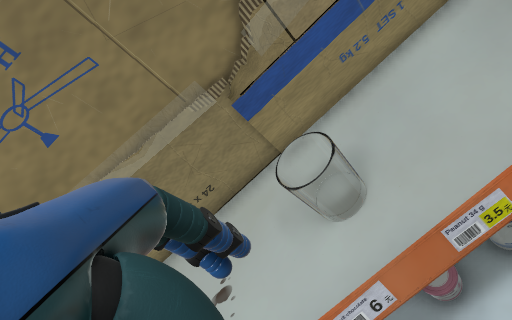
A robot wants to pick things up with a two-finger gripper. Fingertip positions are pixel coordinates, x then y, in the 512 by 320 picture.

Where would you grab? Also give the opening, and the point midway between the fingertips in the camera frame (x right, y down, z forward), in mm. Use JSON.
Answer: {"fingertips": [[290, 198], [343, 146]], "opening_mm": 90, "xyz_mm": [74, 15, 430]}

